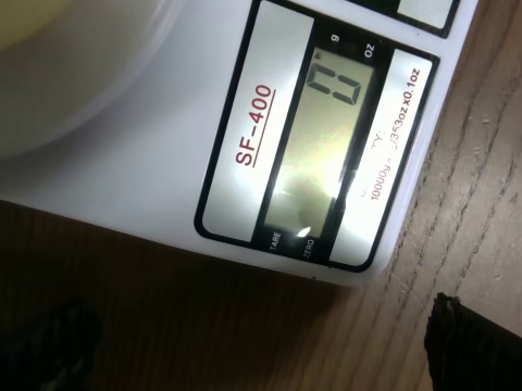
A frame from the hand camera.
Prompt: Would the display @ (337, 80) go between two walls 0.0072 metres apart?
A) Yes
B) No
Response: B) No

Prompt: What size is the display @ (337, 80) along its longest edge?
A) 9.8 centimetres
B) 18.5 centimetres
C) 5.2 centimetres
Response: C) 5.2 centimetres

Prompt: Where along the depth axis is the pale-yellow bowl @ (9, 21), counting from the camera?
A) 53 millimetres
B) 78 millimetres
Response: B) 78 millimetres

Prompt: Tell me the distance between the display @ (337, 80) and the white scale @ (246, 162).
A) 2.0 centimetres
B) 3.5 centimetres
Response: B) 3.5 centimetres

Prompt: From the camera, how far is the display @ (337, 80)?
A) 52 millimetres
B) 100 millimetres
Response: B) 100 millimetres

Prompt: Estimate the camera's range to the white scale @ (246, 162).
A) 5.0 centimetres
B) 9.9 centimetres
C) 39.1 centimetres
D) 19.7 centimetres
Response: B) 9.9 centimetres

